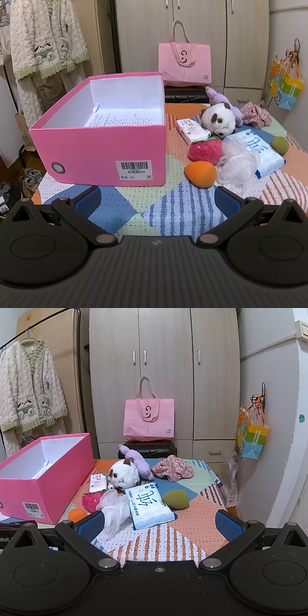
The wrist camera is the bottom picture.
The pink bag at <149, 419> and the robe at <29, 391> sit about 83.2 cm from each other.
The scene depth at the robe at <29, 391> is 87.2 cm.
The pink bag at <149, 419> lies at roughly 108.4 cm from the camera.
